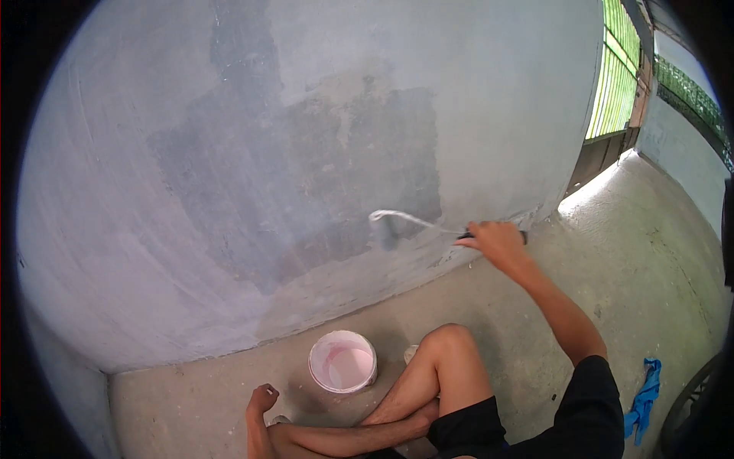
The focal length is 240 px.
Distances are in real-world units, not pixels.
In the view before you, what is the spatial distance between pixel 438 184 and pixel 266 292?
48.4 centimetres

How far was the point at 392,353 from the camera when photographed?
662 millimetres

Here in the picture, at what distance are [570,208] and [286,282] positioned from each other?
4.680ft

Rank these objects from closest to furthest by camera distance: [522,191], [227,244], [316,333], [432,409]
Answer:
[227,244]
[432,409]
[522,191]
[316,333]

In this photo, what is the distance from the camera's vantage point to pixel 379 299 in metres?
0.76

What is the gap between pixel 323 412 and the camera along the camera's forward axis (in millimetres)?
534

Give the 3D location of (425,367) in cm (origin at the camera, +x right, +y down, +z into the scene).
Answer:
(10.5, 30.9, 47.3)

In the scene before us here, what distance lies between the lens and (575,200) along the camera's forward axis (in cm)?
106.9

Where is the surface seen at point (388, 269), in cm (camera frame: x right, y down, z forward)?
(2.5, 10.5, 66.6)

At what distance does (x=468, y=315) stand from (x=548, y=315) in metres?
0.44

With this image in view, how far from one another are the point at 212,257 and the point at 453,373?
22.66 inches

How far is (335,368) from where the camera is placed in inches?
24.59

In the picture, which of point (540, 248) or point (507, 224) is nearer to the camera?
point (507, 224)

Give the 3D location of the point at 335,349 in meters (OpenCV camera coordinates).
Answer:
(-0.128, 0.342, 0.627)

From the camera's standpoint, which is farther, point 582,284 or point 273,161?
point 582,284

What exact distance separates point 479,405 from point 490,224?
41.6cm

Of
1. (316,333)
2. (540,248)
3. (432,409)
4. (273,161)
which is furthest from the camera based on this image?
(540,248)

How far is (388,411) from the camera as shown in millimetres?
456

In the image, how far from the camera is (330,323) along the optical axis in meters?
0.75

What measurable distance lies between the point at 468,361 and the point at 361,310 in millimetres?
422

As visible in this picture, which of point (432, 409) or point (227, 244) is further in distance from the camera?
point (432, 409)

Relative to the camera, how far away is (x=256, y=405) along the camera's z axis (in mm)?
403

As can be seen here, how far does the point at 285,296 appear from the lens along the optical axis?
1.860 feet
